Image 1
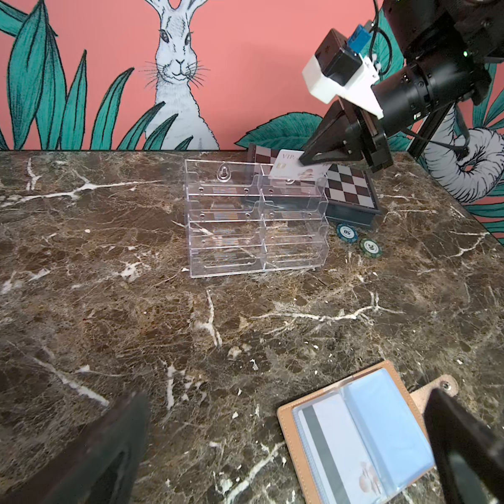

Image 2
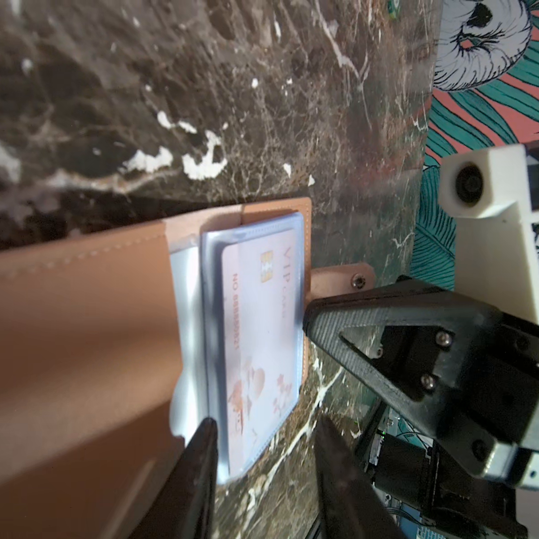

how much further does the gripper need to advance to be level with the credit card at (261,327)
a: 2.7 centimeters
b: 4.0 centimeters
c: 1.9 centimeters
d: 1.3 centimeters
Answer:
b
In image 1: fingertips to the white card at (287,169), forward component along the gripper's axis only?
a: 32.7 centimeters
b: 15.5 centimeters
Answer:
a
